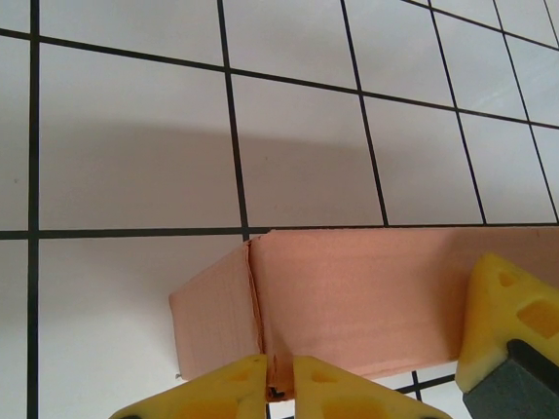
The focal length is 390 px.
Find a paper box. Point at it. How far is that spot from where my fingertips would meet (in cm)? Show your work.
Where the fingertips would meet: pixel (279, 376), depth ≈ 9.4 cm
Paper box: pixel (367, 301), depth ≈ 10.6 cm
Ahead = object depth - fingertip depth = 10.6 - 9.4 = 1.2 cm
Right of the fingertips ≈ 2.4 cm
Down from the fingertips ≈ -1.6 cm
Distance = sqrt(ahead^2 + right^2 + down^2) = sqrt(1.2^2 + 2.4^2 + (-1.6)^2) = 3.1 cm
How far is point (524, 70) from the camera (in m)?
0.381
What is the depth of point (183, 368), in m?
0.173
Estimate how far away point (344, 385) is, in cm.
7.6
